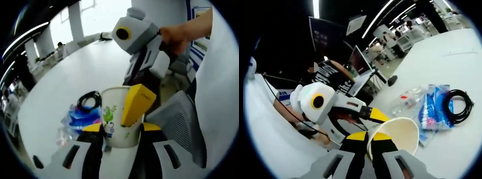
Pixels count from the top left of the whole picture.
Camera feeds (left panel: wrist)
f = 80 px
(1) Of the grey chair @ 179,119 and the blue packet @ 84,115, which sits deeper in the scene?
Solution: The blue packet.
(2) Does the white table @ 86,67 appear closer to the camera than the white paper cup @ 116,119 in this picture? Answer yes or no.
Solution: No.
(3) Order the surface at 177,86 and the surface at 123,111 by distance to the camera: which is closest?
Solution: The surface at 123,111.
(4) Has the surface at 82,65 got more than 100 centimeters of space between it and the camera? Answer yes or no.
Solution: No.
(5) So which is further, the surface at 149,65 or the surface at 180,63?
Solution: The surface at 180,63.
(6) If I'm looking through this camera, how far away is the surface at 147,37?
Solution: 10.0 centimeters.
